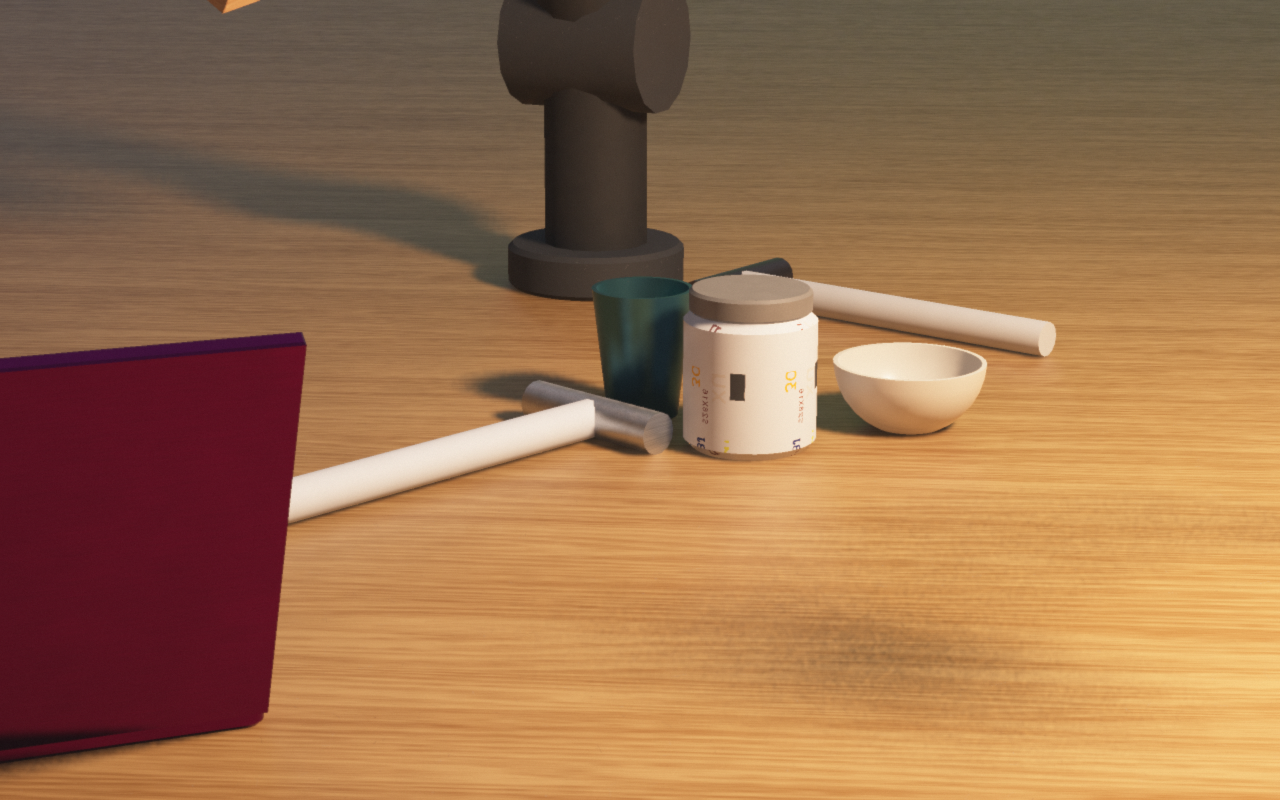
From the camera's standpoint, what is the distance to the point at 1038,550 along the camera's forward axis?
4.316ft

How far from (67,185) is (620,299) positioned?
1025 millimetres

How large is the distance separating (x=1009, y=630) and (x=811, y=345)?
32.4cm

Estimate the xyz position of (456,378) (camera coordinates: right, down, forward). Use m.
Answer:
(-0.128, -0.015, 1.666)

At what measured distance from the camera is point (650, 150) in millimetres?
2582

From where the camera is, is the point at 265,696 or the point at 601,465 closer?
the point at 265,696

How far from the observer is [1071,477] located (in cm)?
144.5

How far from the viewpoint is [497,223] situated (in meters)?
2.196

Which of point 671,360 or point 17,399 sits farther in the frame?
point 671,360

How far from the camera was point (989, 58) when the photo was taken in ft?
10.895

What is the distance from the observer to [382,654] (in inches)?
45.90

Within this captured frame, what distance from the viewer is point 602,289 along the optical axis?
1.573m

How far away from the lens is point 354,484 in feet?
4.507

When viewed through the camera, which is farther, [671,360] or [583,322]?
[583,322]

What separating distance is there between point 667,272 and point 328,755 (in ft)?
2.998

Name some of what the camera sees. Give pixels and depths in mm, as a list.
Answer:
- cup (642, 339): 1537 mm
- bowl (909, 397): 1500 mm

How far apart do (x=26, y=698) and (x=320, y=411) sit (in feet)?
1.900

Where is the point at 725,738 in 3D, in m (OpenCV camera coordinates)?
(0.038, 0.151, 1.068)
